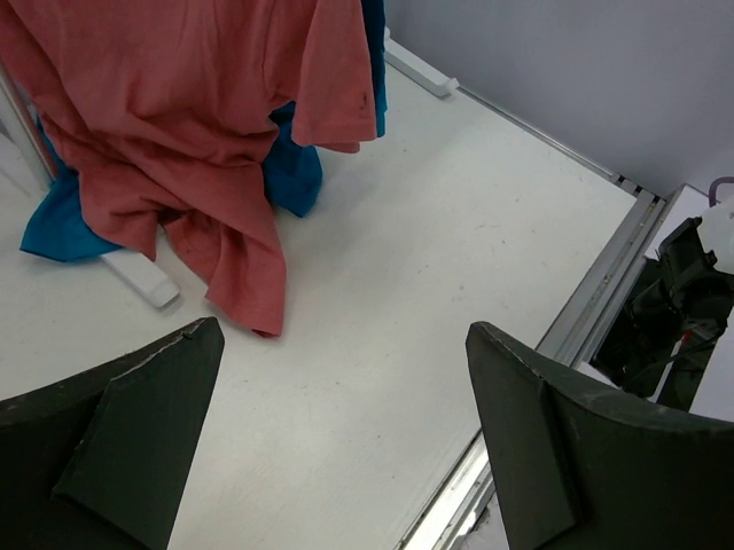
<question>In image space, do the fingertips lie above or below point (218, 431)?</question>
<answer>above</answer>
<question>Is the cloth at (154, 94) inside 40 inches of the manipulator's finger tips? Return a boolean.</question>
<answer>true</answer>
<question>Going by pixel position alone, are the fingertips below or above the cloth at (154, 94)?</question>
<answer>below</answer>
